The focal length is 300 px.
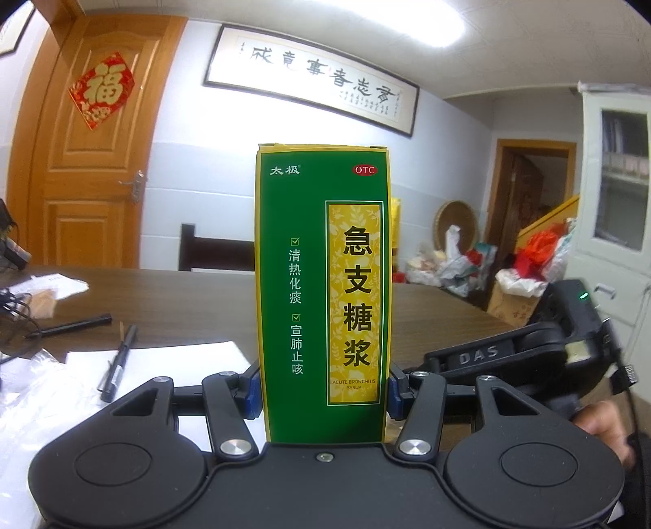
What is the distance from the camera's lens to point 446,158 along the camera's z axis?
2.30 m

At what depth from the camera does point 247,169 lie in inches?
68.99

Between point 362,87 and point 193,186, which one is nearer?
point 193,186

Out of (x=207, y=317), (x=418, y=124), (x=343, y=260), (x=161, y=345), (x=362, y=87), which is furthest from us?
(x=418, y=124)

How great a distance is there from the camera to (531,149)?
6.772ft

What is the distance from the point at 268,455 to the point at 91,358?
0.31 m

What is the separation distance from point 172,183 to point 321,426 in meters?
1.85

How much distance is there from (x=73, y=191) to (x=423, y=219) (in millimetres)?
2512

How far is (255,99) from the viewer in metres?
1.62

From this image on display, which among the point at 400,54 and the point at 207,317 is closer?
the point at 207,317

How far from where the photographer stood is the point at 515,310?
1.26m

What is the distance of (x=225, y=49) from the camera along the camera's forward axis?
1411 millimetres

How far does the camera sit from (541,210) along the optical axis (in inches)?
100.50

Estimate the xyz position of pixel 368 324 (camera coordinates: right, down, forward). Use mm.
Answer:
(15, 14, 108)

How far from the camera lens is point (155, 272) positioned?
565 millimetres

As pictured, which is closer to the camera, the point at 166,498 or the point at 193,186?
the point at 166,498

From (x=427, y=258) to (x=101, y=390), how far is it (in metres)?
2.49

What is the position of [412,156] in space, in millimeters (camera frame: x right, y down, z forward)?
(661, -1014, 2178)

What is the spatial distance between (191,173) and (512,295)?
1.88 m

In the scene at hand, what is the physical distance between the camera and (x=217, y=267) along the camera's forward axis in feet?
3.50

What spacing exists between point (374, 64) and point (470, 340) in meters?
2.18

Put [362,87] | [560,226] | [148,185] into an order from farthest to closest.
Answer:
[362,87]
[148,185]
[560,226]

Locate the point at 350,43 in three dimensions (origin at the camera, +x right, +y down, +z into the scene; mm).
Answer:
(149, -1633, 1567)
